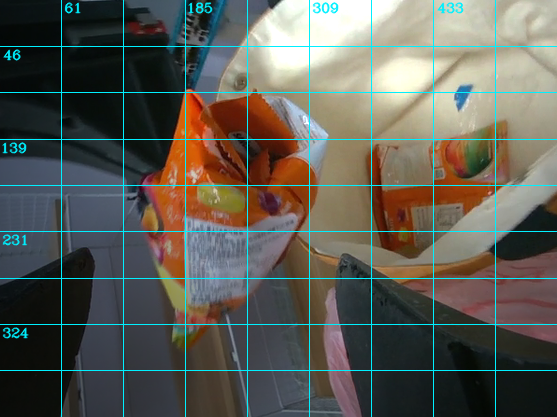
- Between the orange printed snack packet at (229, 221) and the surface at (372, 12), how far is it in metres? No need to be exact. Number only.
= 0.26
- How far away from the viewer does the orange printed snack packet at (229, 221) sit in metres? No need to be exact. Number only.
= 0.15
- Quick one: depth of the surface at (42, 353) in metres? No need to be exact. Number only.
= 0.10
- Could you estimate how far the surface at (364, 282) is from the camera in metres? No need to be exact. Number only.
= 0.12
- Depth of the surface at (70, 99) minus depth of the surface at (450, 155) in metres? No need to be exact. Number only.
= -0.30
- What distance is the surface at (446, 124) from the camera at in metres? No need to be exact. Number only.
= 0.50
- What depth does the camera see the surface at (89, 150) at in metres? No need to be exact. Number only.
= 0.19
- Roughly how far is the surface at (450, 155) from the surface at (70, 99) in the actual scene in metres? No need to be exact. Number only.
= 0.41
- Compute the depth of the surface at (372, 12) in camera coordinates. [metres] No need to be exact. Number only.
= 0.33
